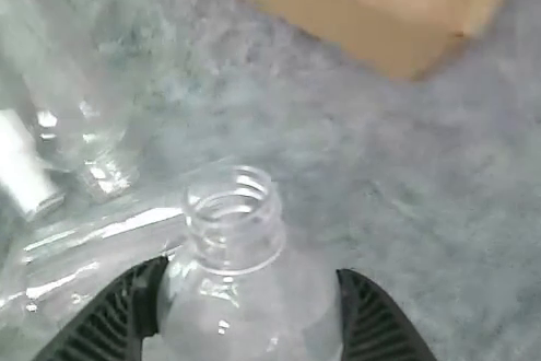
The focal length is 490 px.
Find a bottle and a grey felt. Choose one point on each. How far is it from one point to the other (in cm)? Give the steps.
Bottle: at (249, 302), depth ≈ 11.9 cm
Grey felt: at (440, 185), depth ≈ 21.0 cm
Difference across the image ≈ 9.0 cm
Depth difference = 21.0 - 11.9 = 9.1 cm
Total distance = √(difference across the image² + depth difference²) = √(9.0² + 9.1²) = 12.8 cm
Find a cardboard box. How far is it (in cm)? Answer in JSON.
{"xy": [400, 1], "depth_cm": 20.8}
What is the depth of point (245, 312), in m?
0.119
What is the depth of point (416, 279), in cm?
21.1
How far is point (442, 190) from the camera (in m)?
0.210
